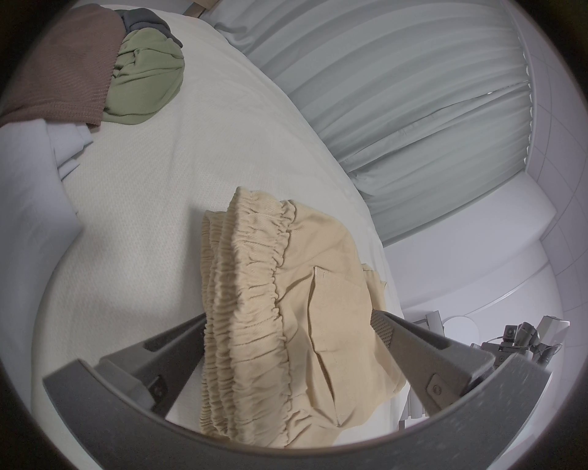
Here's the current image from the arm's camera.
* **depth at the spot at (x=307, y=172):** 33.3 cm
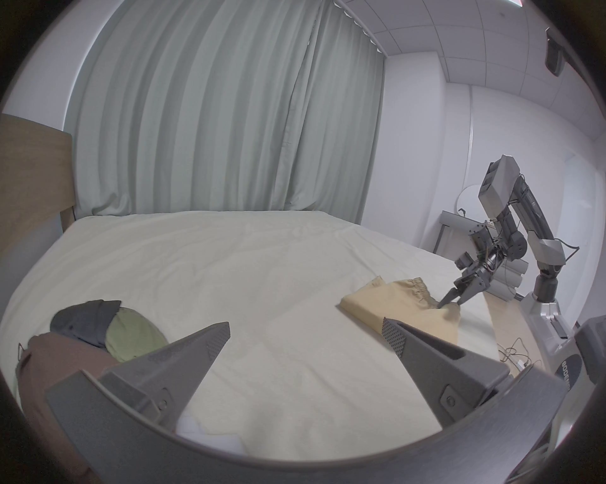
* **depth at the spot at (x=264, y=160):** 116.7 cm
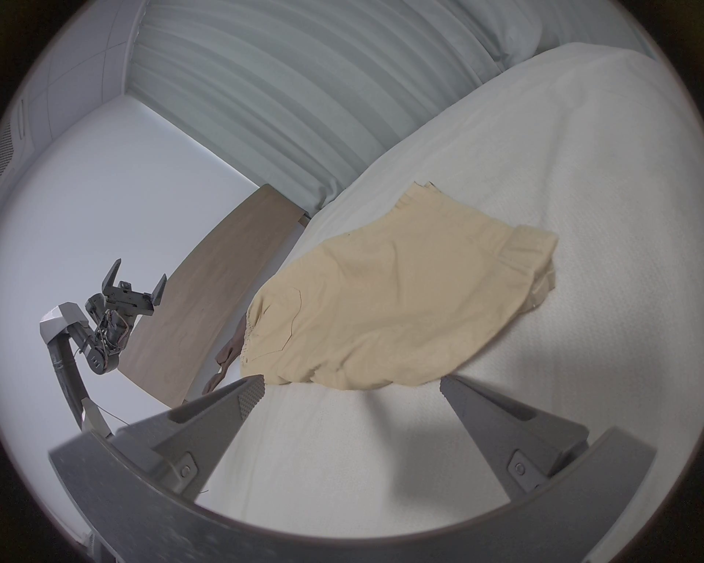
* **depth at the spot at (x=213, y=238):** 95.9 cm
